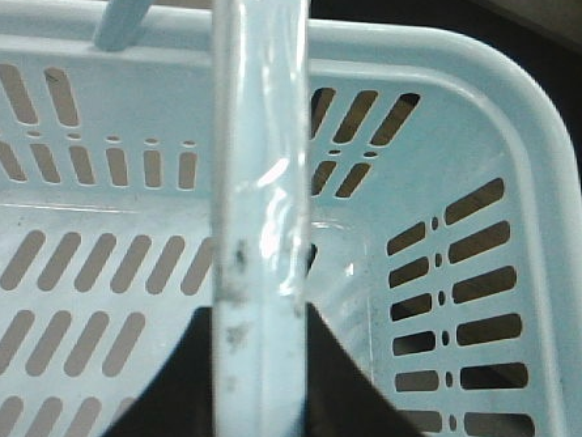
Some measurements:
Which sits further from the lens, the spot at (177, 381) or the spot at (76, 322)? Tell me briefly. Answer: I'd go with the spot at (76, 322).
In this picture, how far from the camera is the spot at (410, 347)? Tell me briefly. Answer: I'd say 12.1 inches.
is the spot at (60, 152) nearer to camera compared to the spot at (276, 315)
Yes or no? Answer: No.
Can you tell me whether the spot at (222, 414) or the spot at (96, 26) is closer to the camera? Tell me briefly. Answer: Should be the spot at (222, 414).
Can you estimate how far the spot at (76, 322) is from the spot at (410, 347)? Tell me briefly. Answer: It's about 6.3 inches.
